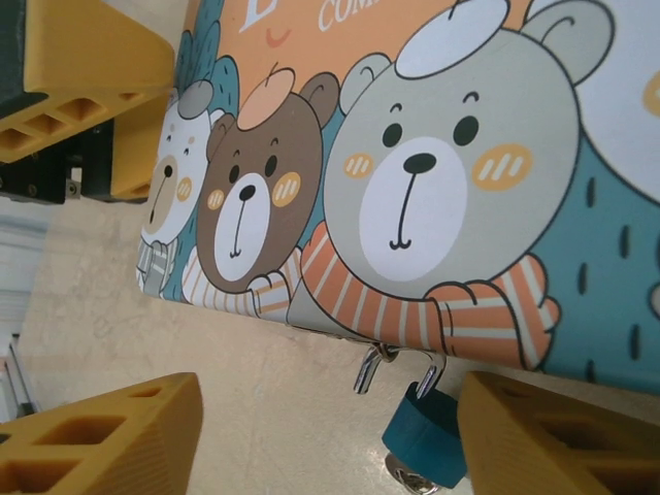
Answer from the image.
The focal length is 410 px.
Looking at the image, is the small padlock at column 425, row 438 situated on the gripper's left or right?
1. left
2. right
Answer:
2. right
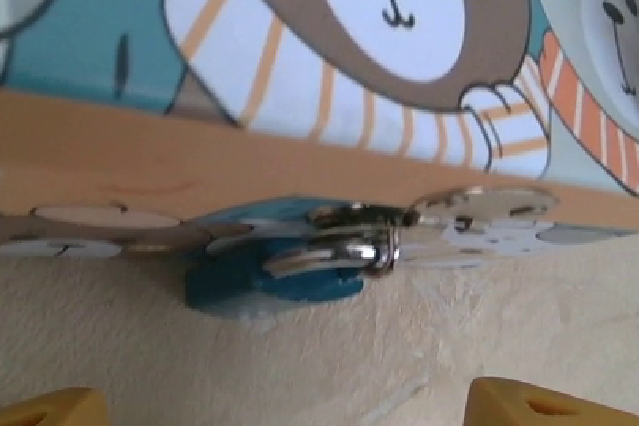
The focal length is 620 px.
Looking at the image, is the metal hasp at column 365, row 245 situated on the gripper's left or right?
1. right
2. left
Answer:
1. right
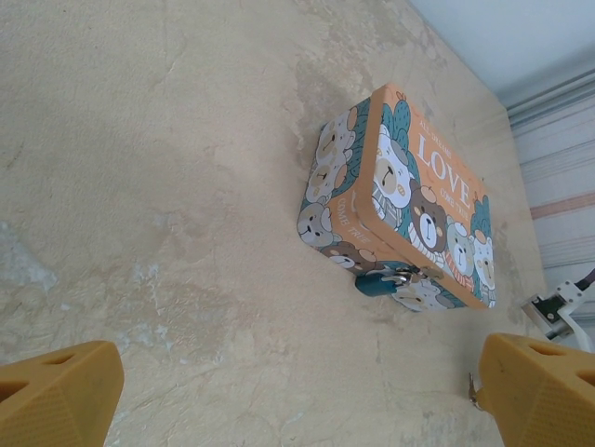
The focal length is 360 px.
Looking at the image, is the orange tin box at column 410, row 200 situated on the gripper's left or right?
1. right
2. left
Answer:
1. right
